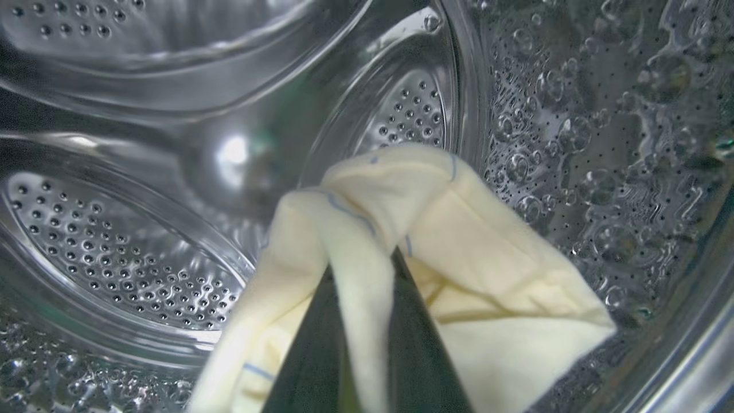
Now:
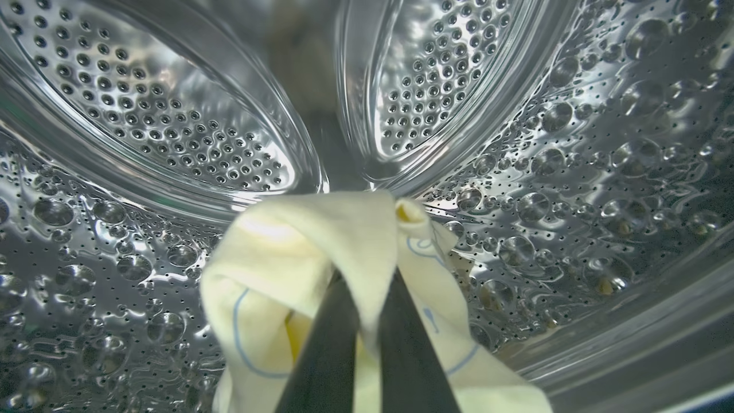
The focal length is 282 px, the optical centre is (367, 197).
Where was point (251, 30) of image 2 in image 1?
[241, 213]
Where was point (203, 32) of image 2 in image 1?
[202, 218]
